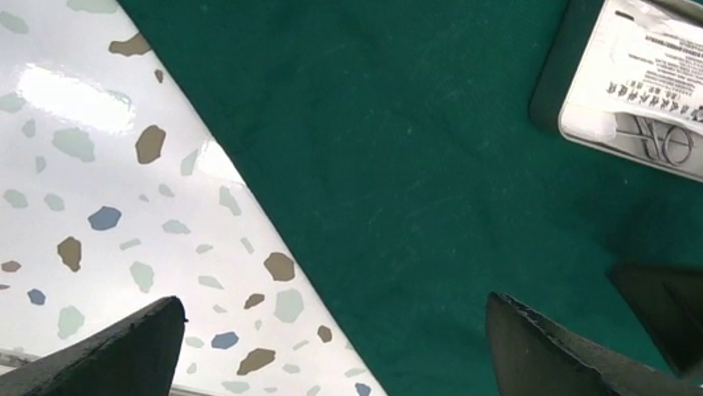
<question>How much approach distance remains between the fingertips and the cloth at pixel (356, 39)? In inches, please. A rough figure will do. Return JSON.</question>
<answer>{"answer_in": 6}</answer>
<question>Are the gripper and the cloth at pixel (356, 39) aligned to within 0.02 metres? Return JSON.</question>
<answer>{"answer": true}</answer>
